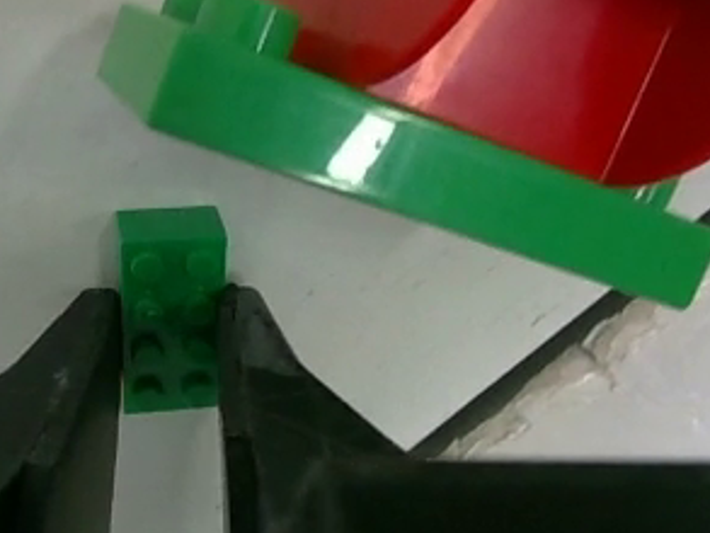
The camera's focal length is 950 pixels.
[request] Please report the distance between the lens and pixel x=694, y=66.
[reply] approximately 93 mm
[request] Please report the distance between the lens and pixel x=27, y=119.
[reply] approximately 127 mm
[request] Please report the distance between the lens and pixel x=178, y=209.
[reply] approximately 141 mm
